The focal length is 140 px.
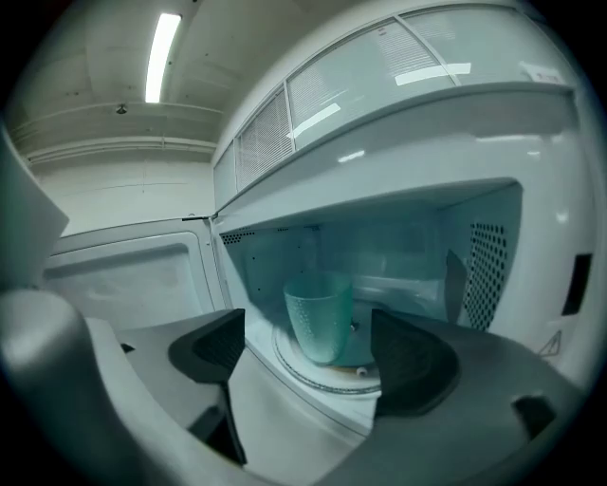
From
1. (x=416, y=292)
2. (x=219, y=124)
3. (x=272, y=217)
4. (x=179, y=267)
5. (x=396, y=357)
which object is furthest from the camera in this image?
(x=219, y=124)

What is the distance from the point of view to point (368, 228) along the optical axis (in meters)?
0.31

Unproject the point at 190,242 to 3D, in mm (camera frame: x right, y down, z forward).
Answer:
(-169, 2, 180)

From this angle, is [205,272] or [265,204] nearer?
[265,204]

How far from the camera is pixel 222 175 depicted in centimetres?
206.5

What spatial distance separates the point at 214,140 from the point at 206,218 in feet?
10.45

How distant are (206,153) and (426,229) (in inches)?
141.87

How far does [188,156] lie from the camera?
2130mm

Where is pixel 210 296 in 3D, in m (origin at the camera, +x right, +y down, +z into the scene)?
(-0.151, 0.089, 0.198)

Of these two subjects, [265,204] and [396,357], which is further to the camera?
[265,204]

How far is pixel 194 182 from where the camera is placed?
88.81 inches

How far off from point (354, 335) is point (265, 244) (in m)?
0.22

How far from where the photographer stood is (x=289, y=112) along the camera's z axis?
3.109 ft

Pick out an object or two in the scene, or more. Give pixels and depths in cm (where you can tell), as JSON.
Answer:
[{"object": "pale teal dimpled cup", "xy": [318, 320], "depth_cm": 13.1}, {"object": "glass turntable", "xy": [312, 375]}]

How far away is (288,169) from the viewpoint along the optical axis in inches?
3.12

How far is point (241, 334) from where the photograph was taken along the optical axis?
73mm

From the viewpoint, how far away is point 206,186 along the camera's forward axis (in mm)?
2408
